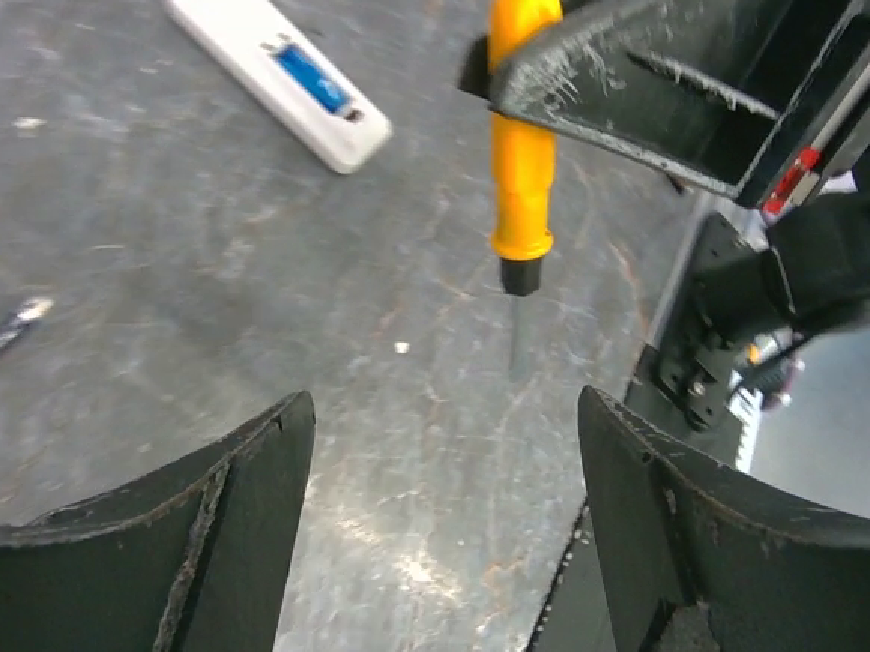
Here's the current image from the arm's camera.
<question>With respect to the white remote control seen at (214, 3), does a leftward slide of the gripper in the camera image move it away from it or toward it?</question>
<answer>toward it</answer>
<question>Which side of the white remote control seen at (214, 3) do I nudge, left or right, so it ends up farther from the middle of the image?</question>
<answer>right</answer>
<question>At a constant speed, which of the white remote control seen at (214, 3) or the screwdriver seen at (525, 8) would the camera reach sooner if heading straight for it?</question>
<answer>the screwdriver</answer>
